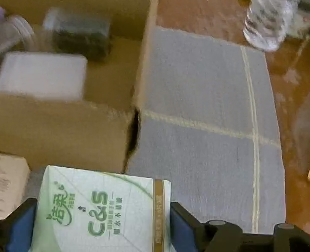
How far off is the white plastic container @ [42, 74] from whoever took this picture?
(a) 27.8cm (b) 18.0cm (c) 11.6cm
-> (a)
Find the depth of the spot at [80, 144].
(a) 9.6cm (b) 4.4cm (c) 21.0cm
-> (c)
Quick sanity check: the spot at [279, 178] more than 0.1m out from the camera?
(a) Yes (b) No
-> (a)
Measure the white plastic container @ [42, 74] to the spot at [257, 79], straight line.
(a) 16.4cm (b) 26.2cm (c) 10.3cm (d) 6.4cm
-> (b)
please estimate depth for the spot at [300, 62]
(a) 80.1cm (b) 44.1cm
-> (b)
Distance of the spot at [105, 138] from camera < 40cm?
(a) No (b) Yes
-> (b)
